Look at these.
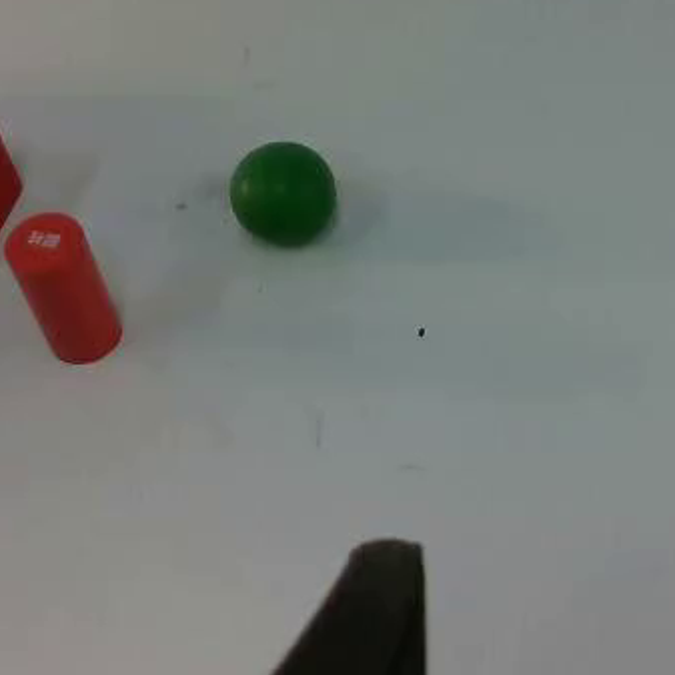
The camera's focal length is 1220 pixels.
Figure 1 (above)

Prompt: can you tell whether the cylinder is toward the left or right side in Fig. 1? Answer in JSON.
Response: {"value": "left"}

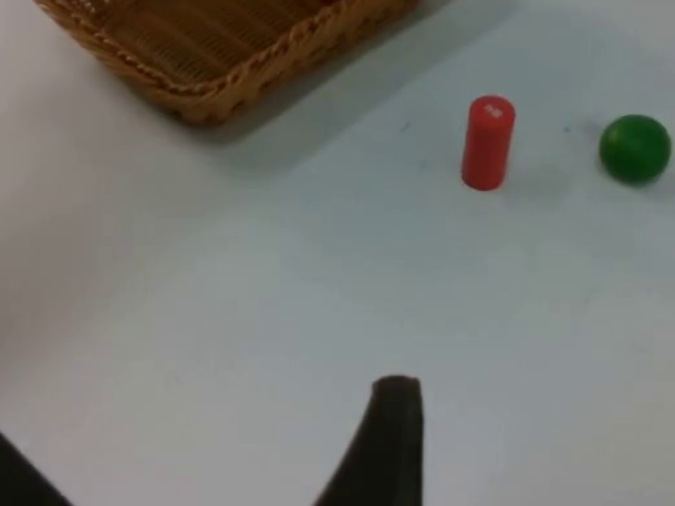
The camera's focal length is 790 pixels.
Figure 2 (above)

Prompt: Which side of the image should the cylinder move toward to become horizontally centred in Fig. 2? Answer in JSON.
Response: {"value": "left"}

